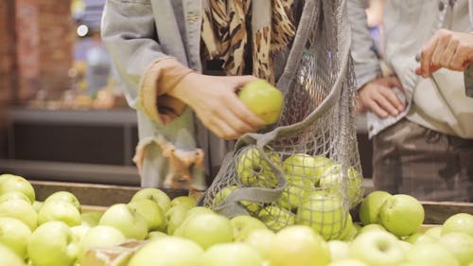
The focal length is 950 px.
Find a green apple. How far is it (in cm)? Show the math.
Location: (207, 229)
Edges: (180, 228), (233, 231)
Apparent size = √((233 - 180)² + (231 - 228)²) = 53 px
Physical size ≈ 7.5 cm
Depth = focal length · physical size / apparent size = 950 · 7.5 / 53 = 134.4 cm
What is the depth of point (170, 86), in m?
1.633
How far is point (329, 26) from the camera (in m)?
1.649
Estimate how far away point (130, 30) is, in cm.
177.3
